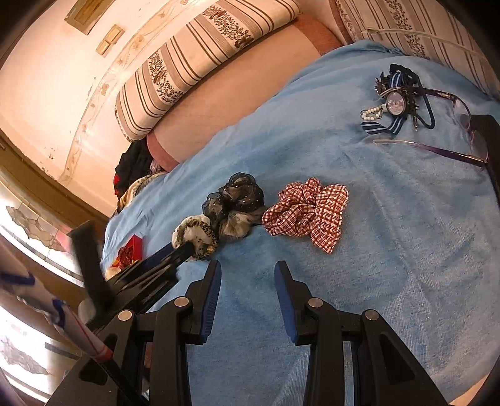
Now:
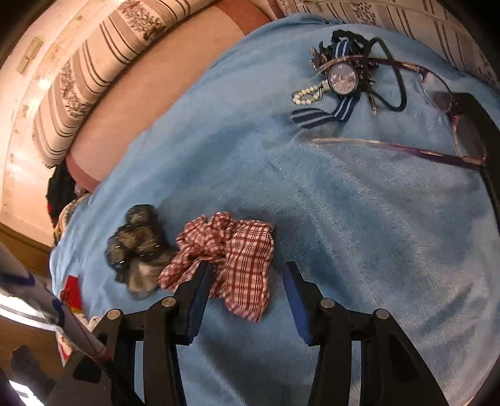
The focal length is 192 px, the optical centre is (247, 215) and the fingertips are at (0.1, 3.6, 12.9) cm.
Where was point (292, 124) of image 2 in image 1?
[361, 132]
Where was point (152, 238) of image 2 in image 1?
[254, 193]
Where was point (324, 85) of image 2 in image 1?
[383, 107]
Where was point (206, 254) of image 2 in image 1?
[301, 202]
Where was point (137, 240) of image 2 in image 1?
[241, 195]
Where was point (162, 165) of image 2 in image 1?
[256, 151]
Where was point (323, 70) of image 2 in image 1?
[383, 96]
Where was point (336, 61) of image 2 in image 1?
[391, 90]
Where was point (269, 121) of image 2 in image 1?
[344, 129]
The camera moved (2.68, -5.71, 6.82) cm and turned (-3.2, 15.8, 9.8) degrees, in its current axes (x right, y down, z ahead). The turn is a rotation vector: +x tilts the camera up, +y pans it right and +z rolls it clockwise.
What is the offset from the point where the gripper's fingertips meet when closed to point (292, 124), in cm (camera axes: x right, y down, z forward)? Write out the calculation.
Match in image 1: (361, 132)
Lens distortion: too large to triangulate
Estimated depth ≈ 16.9 cm
Right of the camera ≈ 4.4 cm
Down from the camera ≈ -9.0 cm
From the fingertips = (right, down, depth) - fingertips = (4.4, -9.0, 16.9) - (0.1, 3.6, 12.9) = (4.3, -12.6, 4.0) cm
If I closed now, would that point be between the fingertips? no
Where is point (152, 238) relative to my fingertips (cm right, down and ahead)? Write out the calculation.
Match in image 1: (254, 193)
Lens distortion: small
Without the rotation = (254, 193) rotated by (3.2, -15.8, -9.8) degrees = (195, 185)
Parallax in y = 185 - 238 = -53 px
Pixels from centre = 185 - 215 = -30 px
Depth = (focal length · move down - pixels from centre · move ahead) / parallax = (192 · (-5.71) - (-30) · 6.82) / (-53) = (-1096.32 - (-204.6)) / (-53) = -891.72 / (-53) = 16.8 cm
Right of the camera ≈ -9.1 cm
Down from the camera ≈ 2.2 cm
From the fingertips = (right, down, depth) - fingertips = (-9.1, 2.2, 16.8) - (0.1, 3.6, 12.9) = (-9.2, -1.4, 3.9) cm
If I closed now, would that point be between the fingertips? no
